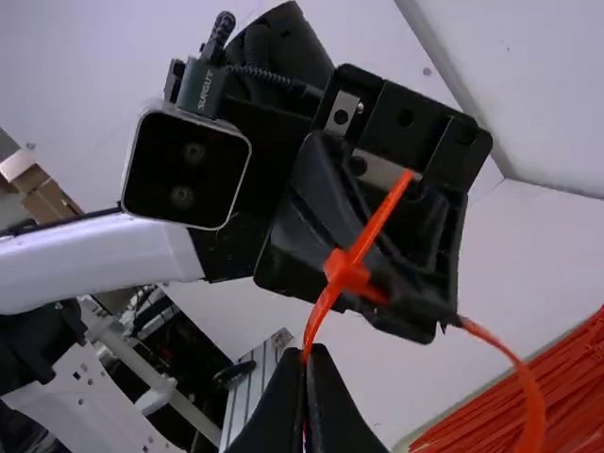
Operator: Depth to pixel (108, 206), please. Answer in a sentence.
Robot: That's 30.5in.
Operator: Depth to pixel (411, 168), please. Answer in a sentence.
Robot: That's 5.9in.
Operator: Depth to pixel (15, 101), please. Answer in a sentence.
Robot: That's 27.8in.
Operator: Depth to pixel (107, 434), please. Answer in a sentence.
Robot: That's 13.5in.
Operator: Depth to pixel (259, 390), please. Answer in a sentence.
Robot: That's 28.7in.
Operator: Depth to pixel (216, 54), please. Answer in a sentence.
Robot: That's 5.2in.
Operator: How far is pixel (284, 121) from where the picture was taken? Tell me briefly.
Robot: Maybe 6.2in.
